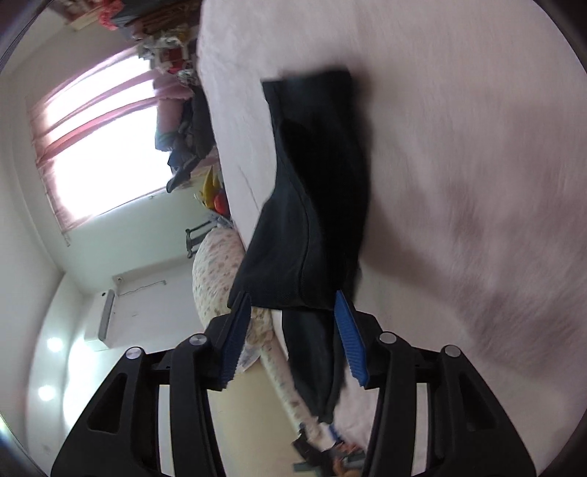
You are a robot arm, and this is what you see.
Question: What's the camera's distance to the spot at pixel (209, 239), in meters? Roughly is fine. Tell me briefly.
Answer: Relative to the camera, the spot at pixel (209, 239) sits at a depth of 1.3 m.

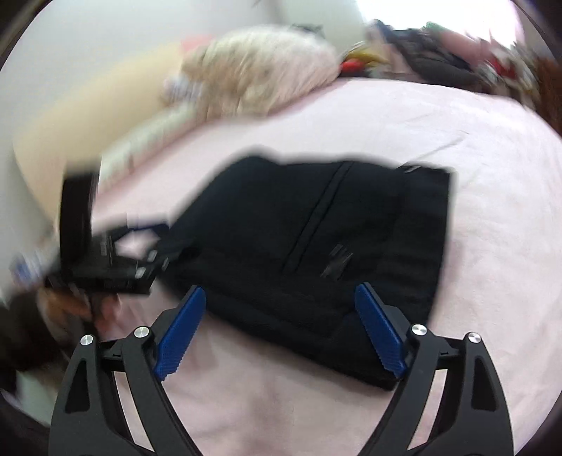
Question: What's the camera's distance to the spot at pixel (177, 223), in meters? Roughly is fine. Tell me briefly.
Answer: Relative to the camera, the spot at pixel (177, 223) sits at a depth of 0.3 m.

